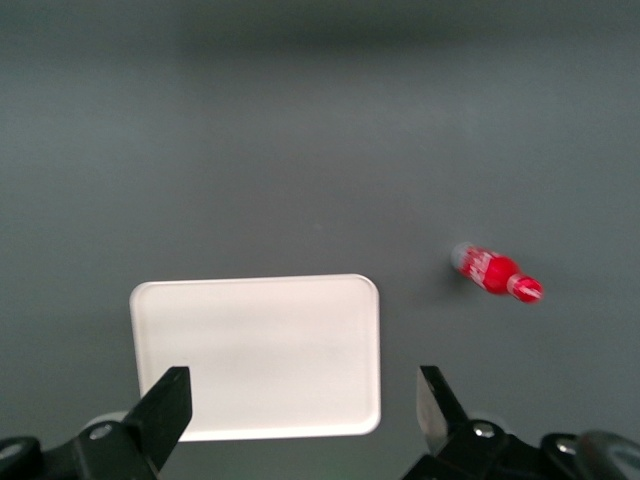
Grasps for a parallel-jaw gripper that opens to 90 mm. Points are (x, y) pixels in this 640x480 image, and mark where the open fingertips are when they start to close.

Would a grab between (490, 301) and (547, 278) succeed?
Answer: Yes

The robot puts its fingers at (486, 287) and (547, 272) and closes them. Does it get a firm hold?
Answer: Yes

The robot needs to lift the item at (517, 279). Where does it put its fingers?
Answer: [[501, 301], [520, 263]]

